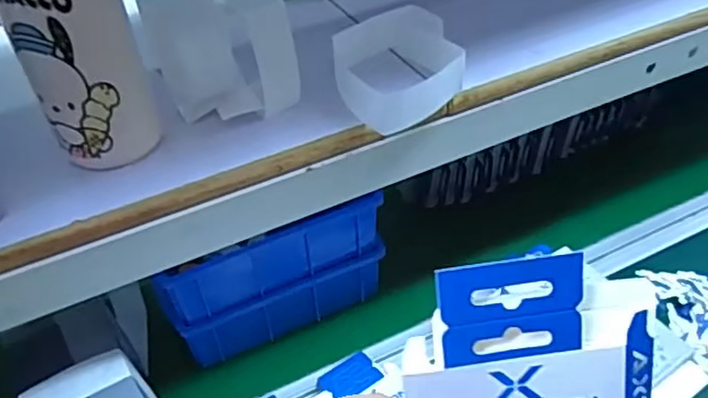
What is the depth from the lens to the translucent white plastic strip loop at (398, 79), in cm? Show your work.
Edges: (342, 101), (460, 47)
True span across the view: about 9.1 cm
Span in the image = sqrt((460 - 342)^2 + (101 - 47)^2) = 130 px
Focal length: about 640 px
Depth = focal length * true span / span in the image = 640 * 9.1 / 130 = 44.8 cm
